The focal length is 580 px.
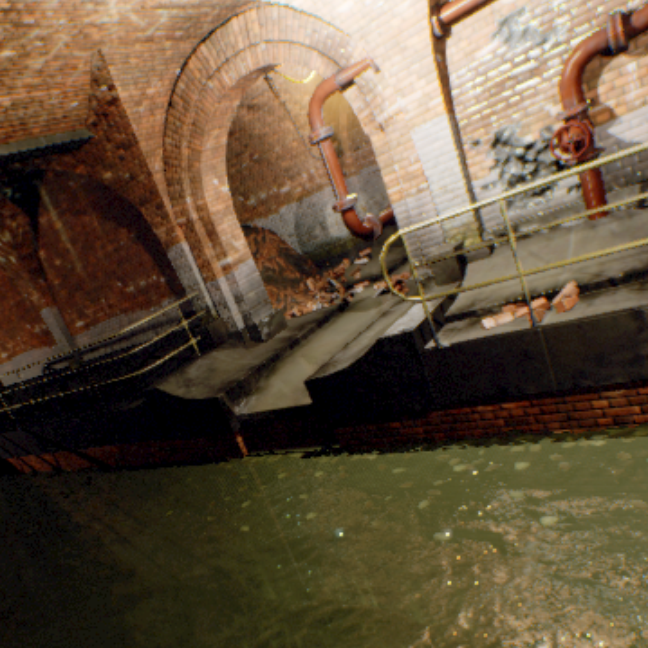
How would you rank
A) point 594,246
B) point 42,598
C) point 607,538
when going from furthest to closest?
point 42,598 > point 594,246 > point 607,538

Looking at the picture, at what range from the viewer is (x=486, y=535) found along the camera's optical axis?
24.1 ft

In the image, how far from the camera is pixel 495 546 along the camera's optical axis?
7.35 m

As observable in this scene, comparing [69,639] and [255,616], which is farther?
[69,639]

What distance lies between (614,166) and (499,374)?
2864 mm

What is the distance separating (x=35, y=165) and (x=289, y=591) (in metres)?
8.85

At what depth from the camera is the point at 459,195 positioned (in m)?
8.27

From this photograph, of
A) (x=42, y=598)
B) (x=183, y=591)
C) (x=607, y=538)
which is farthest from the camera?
(x=42, y=598)

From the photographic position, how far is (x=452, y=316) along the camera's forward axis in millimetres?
7465

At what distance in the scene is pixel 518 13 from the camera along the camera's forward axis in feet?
24.7

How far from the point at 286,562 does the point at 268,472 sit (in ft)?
5.70

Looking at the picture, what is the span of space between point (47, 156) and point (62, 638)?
10.8 m

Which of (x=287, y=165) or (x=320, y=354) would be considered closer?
(x=320, y=354)

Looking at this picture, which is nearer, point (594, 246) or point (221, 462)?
point (594, 246)

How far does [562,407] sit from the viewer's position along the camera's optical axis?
6384mm

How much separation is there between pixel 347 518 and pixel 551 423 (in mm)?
3514

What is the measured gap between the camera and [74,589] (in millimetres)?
13464

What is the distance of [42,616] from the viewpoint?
42.6ft

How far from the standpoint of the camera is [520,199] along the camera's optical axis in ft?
26.7

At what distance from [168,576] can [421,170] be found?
30.6 ft

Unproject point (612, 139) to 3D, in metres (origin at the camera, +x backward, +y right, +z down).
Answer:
(-7.53, 3.10, -1.93)

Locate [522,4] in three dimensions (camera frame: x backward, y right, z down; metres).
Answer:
(-7.50, 2.05, -3.38)

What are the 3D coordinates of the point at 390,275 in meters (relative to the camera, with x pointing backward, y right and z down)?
(-13.83, 1.38, -0.98)
